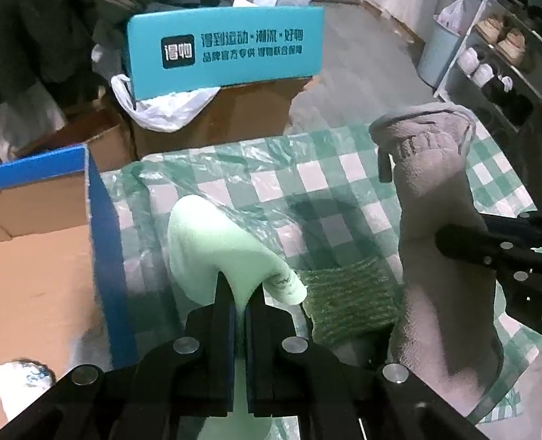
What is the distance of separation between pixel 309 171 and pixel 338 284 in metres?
0.14

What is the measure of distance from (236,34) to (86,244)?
0.38 m

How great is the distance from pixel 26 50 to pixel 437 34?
1.39 meters

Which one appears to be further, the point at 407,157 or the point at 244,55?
the point at 244,55

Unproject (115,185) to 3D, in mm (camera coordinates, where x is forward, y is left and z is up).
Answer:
(312, 161, 34)

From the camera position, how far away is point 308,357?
0.08 metres

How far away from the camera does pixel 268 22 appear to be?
0.46 m

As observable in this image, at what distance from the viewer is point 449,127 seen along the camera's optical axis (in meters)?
0.18

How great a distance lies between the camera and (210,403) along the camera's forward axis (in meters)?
0.07

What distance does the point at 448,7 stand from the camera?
1.00 meters

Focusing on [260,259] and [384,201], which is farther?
[384,201]

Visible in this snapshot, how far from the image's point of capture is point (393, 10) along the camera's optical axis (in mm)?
1463

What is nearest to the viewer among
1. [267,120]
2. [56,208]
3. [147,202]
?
[56,208]

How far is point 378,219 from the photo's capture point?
37.7 centimetres

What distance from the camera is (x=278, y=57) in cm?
51.4

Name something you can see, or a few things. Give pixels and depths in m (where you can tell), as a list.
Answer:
- shoe rack (519, 24)
- teal box (226, 51): 0.464 m
- open blue cardboard box (101, 242)
- light green cloth (216, 253): 0.128 m
- glove (434, 221): 0.168 m

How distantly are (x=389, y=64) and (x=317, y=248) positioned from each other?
1269mm

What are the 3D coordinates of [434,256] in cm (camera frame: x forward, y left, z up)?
(16.8, -9.3, -2.2)
